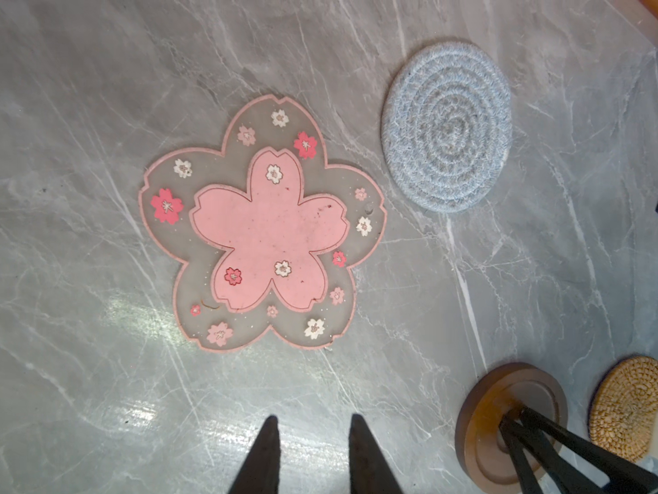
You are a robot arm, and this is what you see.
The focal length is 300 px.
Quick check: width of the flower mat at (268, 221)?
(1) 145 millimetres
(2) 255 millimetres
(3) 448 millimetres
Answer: 1
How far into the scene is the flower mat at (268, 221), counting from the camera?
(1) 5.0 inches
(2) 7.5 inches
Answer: 2
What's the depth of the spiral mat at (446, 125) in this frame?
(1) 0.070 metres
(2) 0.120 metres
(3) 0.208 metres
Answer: 3
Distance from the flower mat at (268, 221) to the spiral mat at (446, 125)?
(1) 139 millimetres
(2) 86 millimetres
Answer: 1
